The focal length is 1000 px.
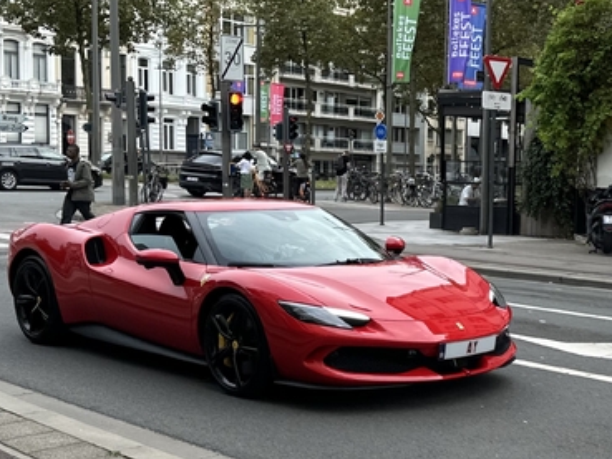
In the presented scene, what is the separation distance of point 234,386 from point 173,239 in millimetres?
1356

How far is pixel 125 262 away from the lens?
24.7 ft

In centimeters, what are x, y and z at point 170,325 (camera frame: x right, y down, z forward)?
(-94, 67, 701)

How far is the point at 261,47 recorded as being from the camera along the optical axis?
2135 inches

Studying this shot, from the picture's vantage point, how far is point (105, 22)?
47.1 m

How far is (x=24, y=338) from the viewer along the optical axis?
8772mm

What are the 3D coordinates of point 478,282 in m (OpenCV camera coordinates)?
(1.23, 0.38, 7.11)

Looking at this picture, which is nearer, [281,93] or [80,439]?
[80,439]

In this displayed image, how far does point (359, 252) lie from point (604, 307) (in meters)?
5.05

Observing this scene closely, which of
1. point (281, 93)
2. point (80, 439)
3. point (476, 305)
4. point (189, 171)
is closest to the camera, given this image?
point (80, 439)

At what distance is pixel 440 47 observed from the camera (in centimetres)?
4933

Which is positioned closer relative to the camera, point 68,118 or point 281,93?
point 281,93

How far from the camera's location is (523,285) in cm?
1342

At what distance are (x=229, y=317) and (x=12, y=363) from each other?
7.36 ft

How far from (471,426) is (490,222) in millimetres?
11690

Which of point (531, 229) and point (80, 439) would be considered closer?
point (80, 439)

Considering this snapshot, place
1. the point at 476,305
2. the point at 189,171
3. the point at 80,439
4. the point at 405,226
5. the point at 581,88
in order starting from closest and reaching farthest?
the point at 80,439
the point at 476,305
the point at 581,88
the point at 405,226
the point at 189,171

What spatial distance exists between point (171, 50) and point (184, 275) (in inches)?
2017

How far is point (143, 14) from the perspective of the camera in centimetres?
4711

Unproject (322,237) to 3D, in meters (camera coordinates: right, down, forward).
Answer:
(0.12, 0.06, 7.41)

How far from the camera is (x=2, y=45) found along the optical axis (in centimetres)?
6810

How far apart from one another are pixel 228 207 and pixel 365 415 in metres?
2.15

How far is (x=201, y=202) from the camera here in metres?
7.64
